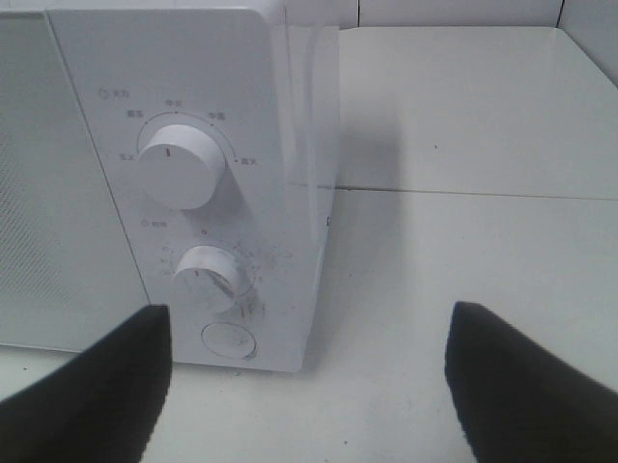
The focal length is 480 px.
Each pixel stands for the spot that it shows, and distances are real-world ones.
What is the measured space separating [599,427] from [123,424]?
0.080 metres

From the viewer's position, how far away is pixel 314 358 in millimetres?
355

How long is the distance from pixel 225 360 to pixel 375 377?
105 mm

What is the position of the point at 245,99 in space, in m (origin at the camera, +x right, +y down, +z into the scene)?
(-0.027, -0.049, 0.210)

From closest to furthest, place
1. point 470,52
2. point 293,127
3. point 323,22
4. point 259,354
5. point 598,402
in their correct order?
1. point 598,402
2. point 293,127
3. point 259,354
4. point 323,22
5. point 470,52

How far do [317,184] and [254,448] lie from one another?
179mm

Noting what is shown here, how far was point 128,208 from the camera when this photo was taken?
256 mm

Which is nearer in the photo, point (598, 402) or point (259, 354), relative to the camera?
point (598, 402)

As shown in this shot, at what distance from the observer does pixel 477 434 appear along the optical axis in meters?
0.105

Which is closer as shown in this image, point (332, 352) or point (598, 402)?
point (598, 402)

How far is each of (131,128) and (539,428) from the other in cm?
20.3

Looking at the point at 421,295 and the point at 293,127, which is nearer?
the point at 293,127

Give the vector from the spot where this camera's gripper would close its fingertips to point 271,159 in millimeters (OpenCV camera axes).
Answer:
(-17, -56, 106)

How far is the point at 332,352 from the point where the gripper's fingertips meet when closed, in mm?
249

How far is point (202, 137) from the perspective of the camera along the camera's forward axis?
21.9 cm

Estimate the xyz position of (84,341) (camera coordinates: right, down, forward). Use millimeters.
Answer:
(-155, 89, 337)

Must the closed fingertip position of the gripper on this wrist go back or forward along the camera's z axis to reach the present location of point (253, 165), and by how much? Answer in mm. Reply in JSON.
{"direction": "forward", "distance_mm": 109}

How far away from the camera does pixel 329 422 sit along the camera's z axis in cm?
31.6

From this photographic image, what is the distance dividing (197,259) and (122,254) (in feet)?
0.173

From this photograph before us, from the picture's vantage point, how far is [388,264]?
1.423 ft

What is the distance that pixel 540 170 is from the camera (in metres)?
0.547

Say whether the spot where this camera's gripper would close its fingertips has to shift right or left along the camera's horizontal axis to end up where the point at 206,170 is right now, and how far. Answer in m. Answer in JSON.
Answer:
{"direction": "left", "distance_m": 0.046}

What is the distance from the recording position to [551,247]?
44.6 cm

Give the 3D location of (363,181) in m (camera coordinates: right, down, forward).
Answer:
(0.062, -0.035, 0.540)

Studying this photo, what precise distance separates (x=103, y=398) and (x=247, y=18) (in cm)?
15.4

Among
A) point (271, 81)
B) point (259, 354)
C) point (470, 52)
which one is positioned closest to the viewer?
point (271, 81)

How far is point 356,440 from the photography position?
0.305 m
